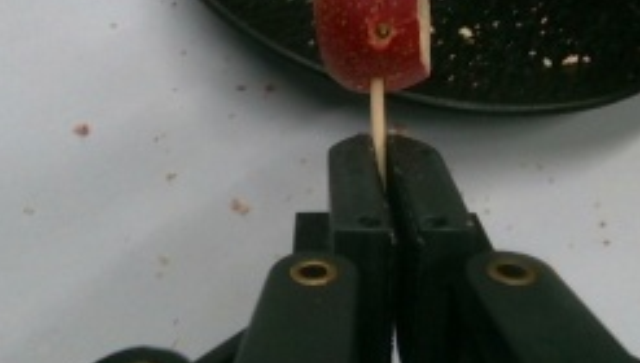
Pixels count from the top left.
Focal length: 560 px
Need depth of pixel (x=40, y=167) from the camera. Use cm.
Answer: Looking through the camera, pixel (x=40, y=167) is about 15.9 cm away.
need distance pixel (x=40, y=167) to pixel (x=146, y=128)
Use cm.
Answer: The segment joining pixel (x=40, y=167) and pixel (x=146, y=128) has a length of 3.1 cm.
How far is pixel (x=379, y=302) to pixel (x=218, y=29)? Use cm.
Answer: Between pixel (x=379, y=302) and pixel (x=218, y=29), the distance is 14.6 cm.
